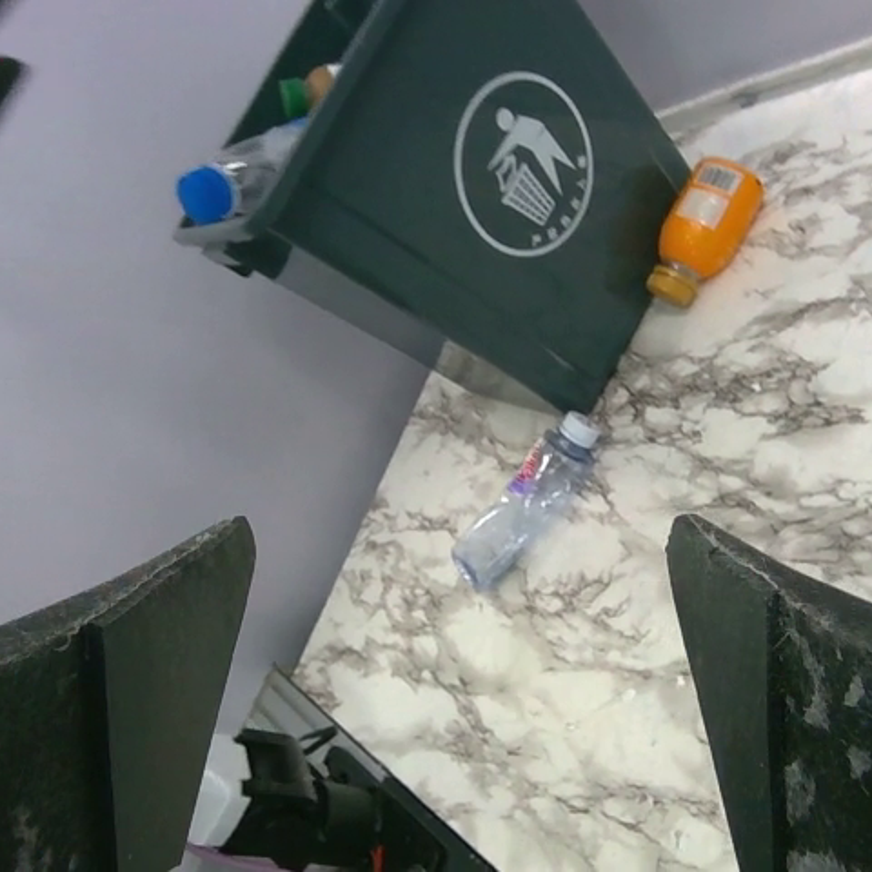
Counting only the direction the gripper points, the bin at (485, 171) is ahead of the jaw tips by 40cm.
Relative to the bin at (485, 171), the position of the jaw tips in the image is lower.
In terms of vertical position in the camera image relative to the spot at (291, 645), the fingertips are further up.
